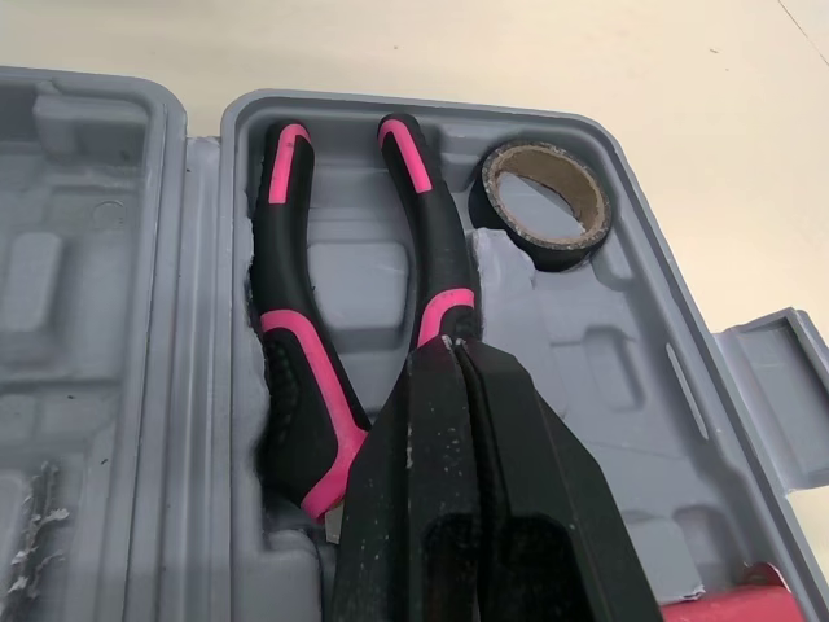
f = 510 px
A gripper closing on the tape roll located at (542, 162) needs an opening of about 4.1 centimetres.
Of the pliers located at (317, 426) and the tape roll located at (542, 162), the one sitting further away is the tape roll.
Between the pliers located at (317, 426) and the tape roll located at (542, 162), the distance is 10.8 centimetres.
